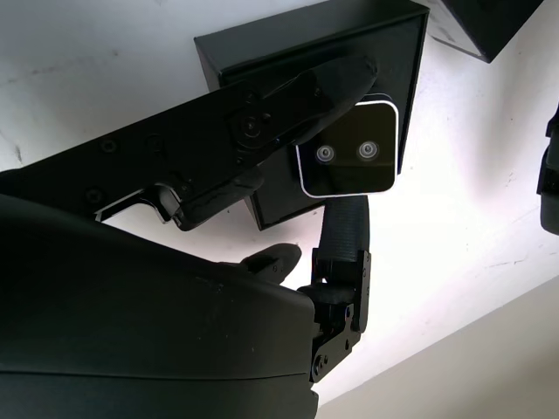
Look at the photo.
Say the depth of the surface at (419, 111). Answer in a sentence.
From the viewpoint of this photo, the surface at (419, 111) is 22.4cm away.
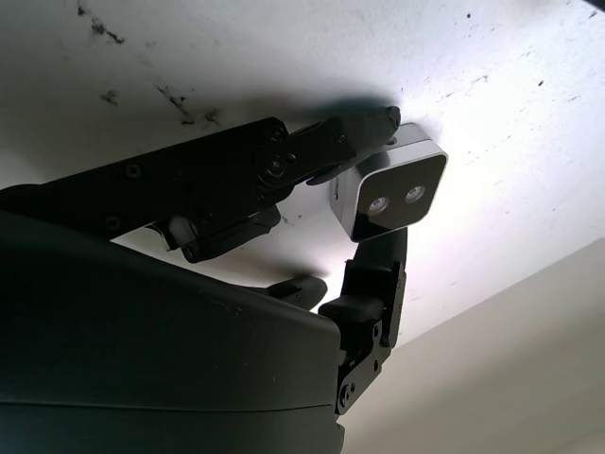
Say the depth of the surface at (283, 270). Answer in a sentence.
From the viewpoint of this photo, the surface at (283, 270) is 20.8cm away.
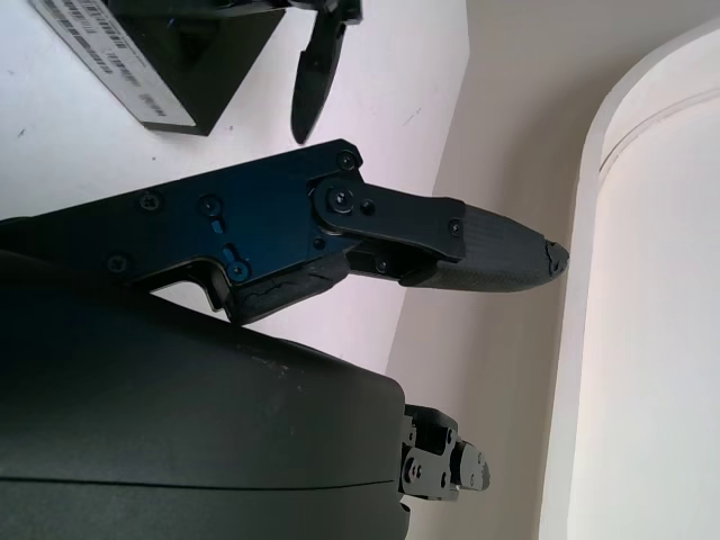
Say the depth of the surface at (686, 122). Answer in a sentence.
From the viewpoint of this photo, the surface at (686, 122) is 101.7cm away.
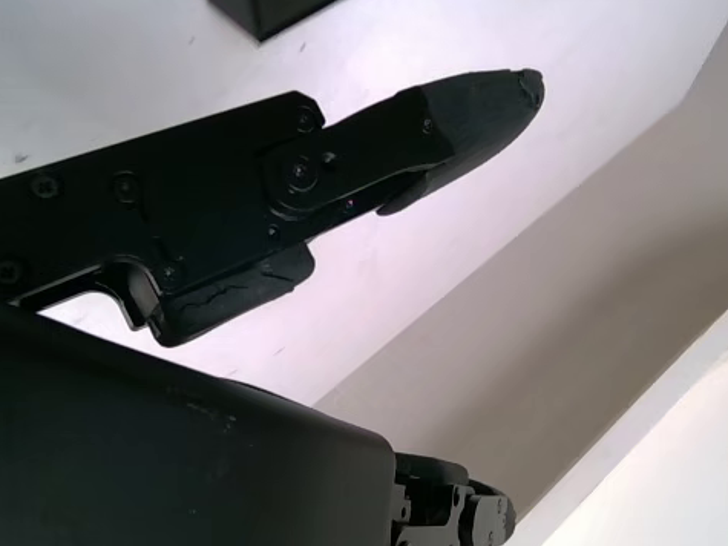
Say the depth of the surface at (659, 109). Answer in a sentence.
From the viewpoint of this photo, the surface at (659, 109) is 83.3cm away.
